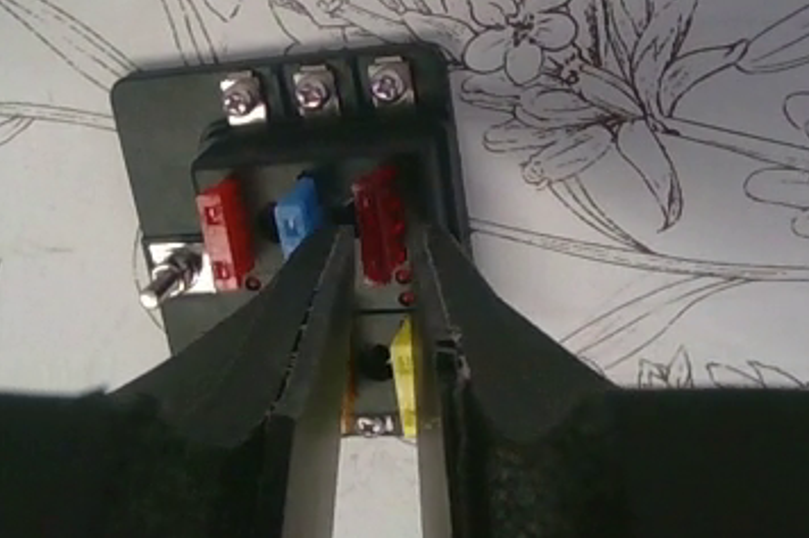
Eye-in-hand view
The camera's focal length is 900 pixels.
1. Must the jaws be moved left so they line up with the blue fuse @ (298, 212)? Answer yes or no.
Yes.
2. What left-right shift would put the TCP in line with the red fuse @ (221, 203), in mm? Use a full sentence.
To be in line with the red fuse @ (221, 203), the fingertips should slide 26 mm left.
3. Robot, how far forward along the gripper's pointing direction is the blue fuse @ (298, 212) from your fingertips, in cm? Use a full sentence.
The approach depth from the fingertips to the blue fuse @ (298, 212) is about 1.0 cm.
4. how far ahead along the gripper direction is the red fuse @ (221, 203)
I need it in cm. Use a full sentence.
Measured along the approach axis, the fingertips are short of the red fuse @ (221, 203) by 1.4 cm.
